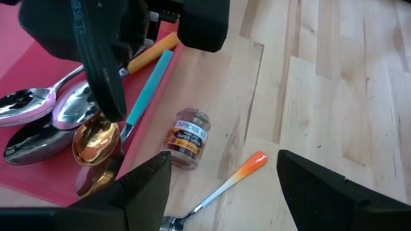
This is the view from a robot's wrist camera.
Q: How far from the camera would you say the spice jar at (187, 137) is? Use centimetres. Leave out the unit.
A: 21.4
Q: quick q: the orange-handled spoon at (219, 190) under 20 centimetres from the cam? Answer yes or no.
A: No.
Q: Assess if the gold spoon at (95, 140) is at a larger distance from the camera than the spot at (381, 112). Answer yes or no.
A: No.
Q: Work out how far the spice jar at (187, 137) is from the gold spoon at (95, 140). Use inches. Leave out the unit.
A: 3.4
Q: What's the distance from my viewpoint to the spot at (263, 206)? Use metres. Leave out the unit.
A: 0.241
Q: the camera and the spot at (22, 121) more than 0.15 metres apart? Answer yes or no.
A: Yes.
